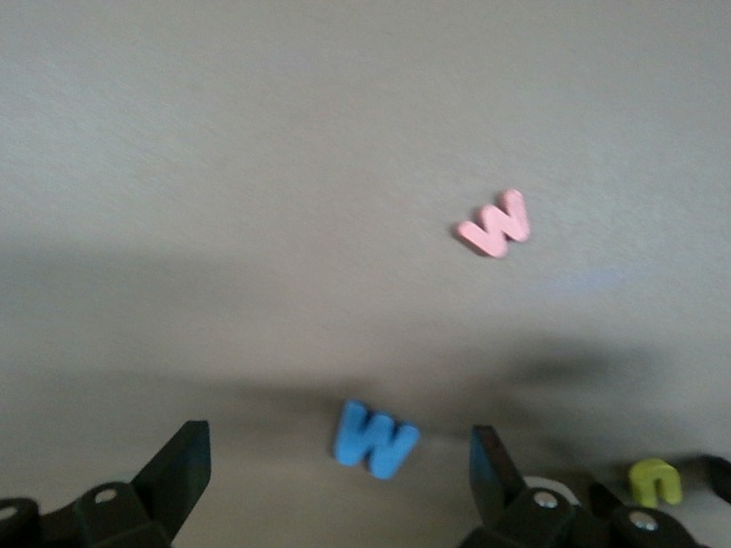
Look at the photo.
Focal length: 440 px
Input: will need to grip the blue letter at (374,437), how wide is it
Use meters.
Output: Best guess: 0.039 m.
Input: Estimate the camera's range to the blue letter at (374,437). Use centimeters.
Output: It's roughly 22.0 cm from the lens.
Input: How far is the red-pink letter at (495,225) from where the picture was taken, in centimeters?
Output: It's 21.7 cm away.
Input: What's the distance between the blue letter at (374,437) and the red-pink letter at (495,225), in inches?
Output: Around 4.8 in.
